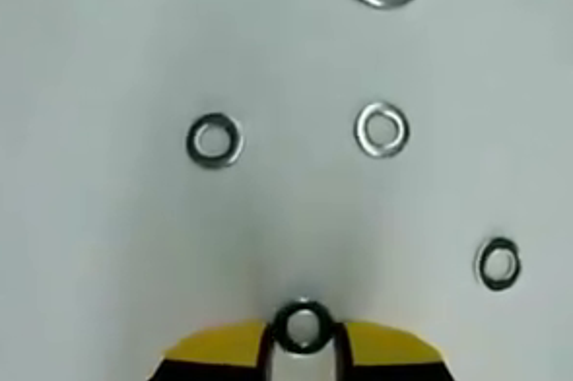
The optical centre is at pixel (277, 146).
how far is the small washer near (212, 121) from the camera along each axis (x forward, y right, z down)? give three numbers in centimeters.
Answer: (13.6, -2.4, -0.8)
